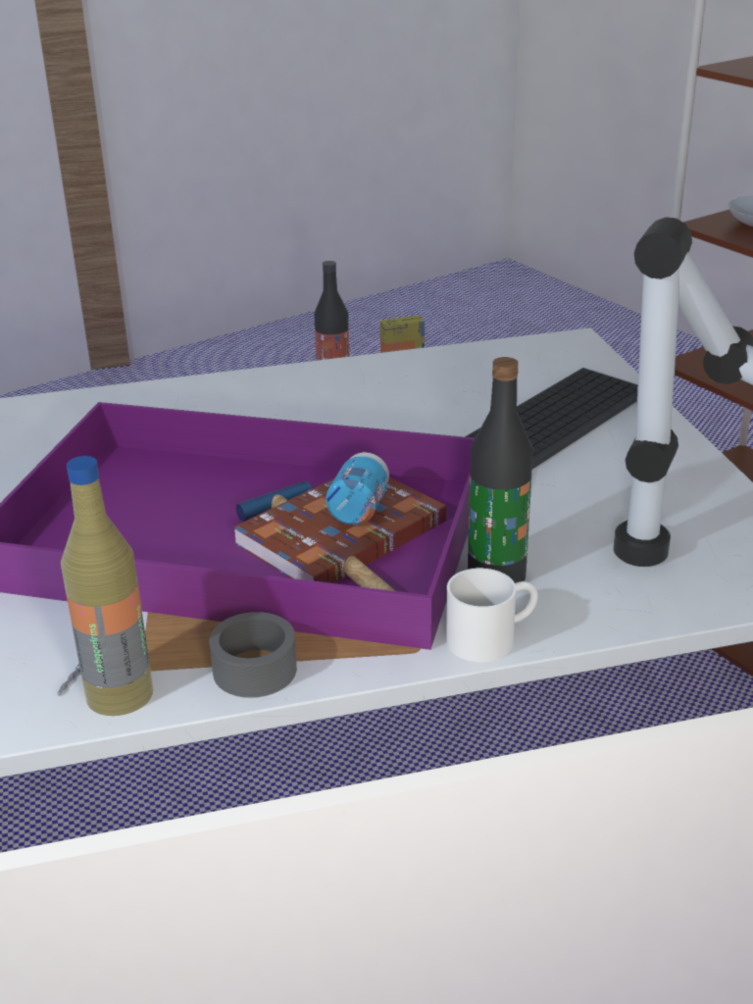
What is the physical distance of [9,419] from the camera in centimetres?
196.6

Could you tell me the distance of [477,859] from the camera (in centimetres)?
112.1

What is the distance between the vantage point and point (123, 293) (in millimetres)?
3830

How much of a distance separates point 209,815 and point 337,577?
21.67 inches

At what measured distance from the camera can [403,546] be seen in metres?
1.61

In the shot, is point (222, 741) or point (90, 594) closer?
point (90, 594)

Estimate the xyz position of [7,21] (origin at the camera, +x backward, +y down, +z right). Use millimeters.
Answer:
(-3286, -1316, -1010)

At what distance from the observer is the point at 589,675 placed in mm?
2527

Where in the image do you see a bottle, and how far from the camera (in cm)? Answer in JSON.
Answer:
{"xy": [500, 481], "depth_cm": 144.5}

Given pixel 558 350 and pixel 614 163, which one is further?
pixel 614 163

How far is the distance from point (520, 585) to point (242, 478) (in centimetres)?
53.1

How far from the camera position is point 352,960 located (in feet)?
3.77

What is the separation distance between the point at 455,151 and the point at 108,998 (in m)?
3.72

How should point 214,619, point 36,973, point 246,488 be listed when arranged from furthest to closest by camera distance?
point 246,488, point 214,619, point 36,973

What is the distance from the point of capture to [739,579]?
1540 mm

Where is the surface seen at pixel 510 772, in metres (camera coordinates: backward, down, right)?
(-1.073, 0.241, 0.120)

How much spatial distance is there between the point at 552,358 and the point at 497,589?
80.2cm

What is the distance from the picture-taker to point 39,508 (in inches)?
66.39
